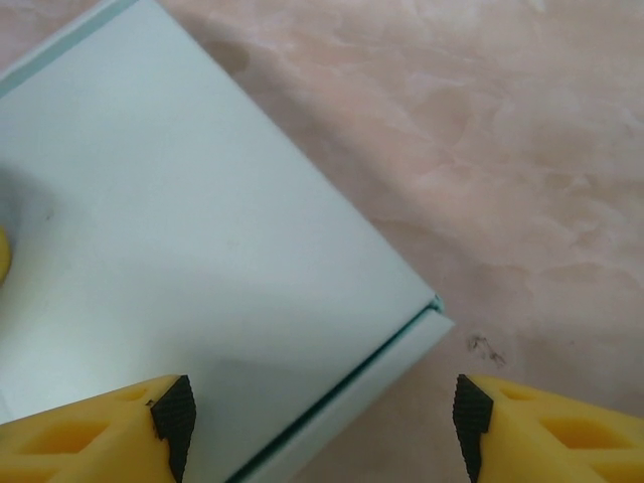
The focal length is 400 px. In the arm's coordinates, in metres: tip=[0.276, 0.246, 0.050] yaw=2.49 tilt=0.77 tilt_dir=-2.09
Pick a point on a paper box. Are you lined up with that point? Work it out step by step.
Paper box: pixel (181, 231)
Spot straight below the gripper: (325, 395)
Offset right in the picture ≈ -0.039 m
Offset up in the picture ≈ 0.042 m
Picture right, in the arm's axes = (cos(yaw), sin(yaw)) = (cos(2.49), sin(2.49)) = (-0.795, 0.606)
Picture up, in the arm's axes = (-sin(yaw), cos(yaw)) = (-0.606, -0.795)
Move = offset right * picture right + offset up * picture up = -0.039 * (-0.795, 0.606) + 0.042 * (-0.606, -0.795) = (0.006, -0.057) m
New position = tip + move = (0.276, 0.246) + (0.006, -0.057) = (0.282, 0.189) m
Distance to move = sqrt(0.006^2 + (-0.057)^2) = 0.057 m
Lined up (within 0.02 m)? 0.057 >= 0.02, so no
